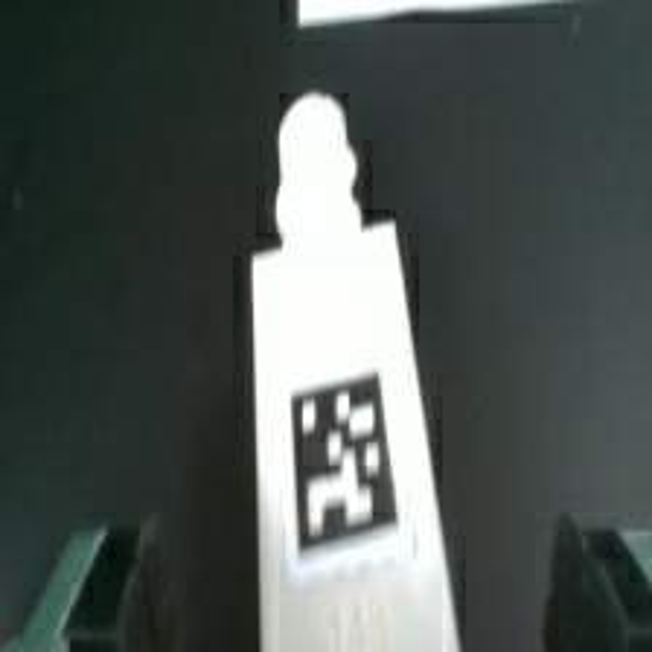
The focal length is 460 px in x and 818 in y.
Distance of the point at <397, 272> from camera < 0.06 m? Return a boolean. False
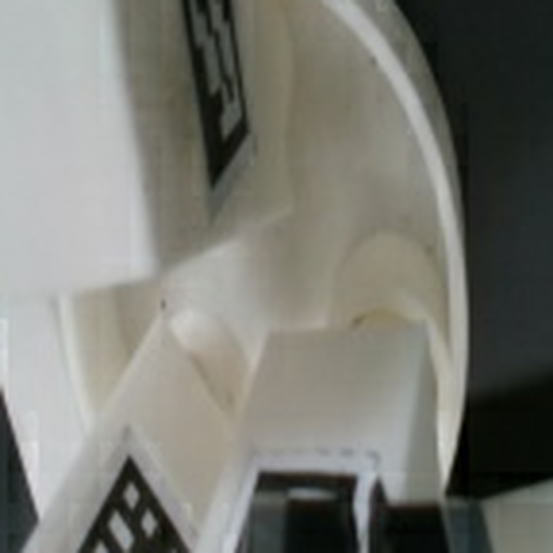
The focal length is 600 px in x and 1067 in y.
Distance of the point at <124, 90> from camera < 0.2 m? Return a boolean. True
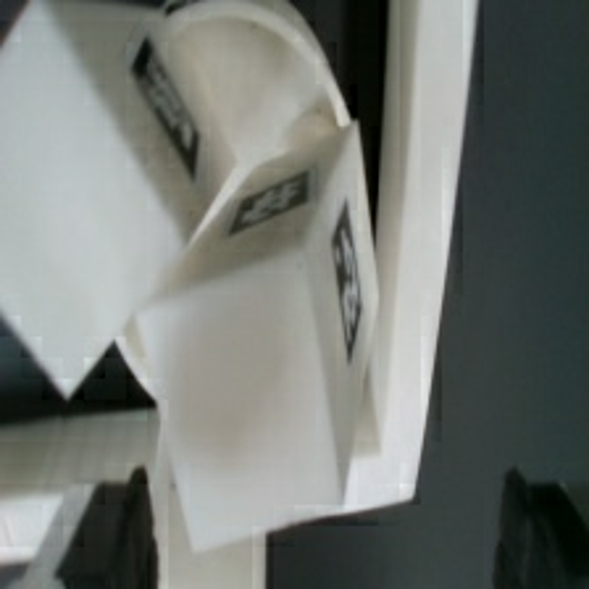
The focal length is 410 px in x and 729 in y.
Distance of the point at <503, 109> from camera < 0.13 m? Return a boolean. False
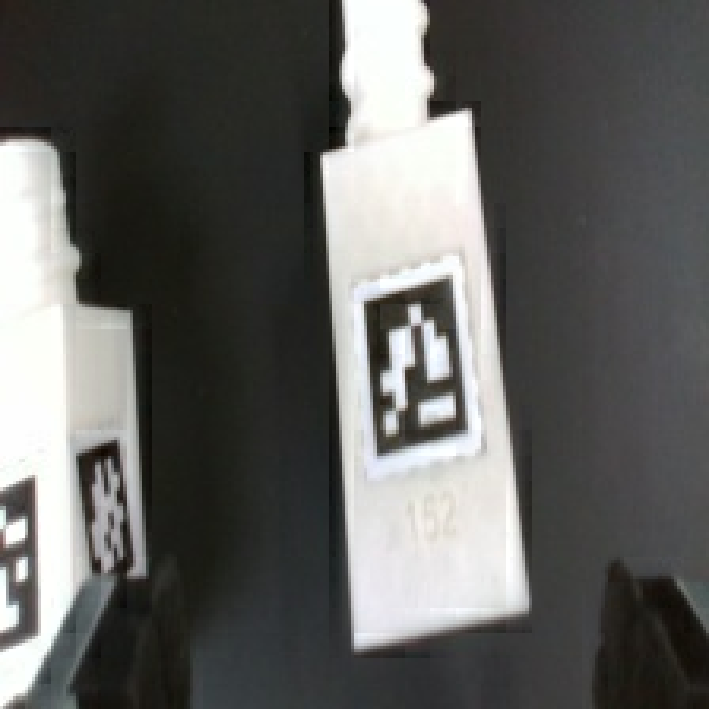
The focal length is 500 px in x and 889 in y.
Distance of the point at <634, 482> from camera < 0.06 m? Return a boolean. False
